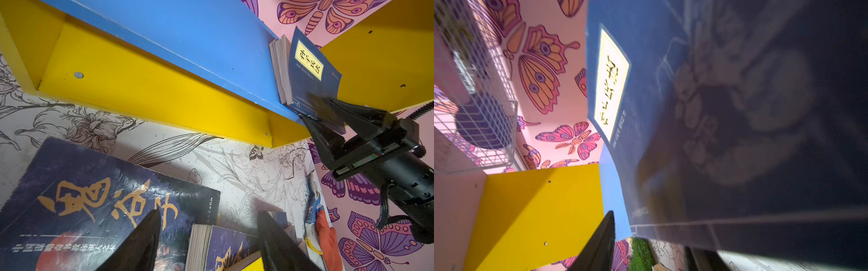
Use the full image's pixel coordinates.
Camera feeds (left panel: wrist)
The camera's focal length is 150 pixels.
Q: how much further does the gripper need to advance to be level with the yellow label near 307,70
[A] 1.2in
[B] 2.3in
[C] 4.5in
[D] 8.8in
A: D
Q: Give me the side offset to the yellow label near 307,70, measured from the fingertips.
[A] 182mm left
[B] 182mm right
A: B
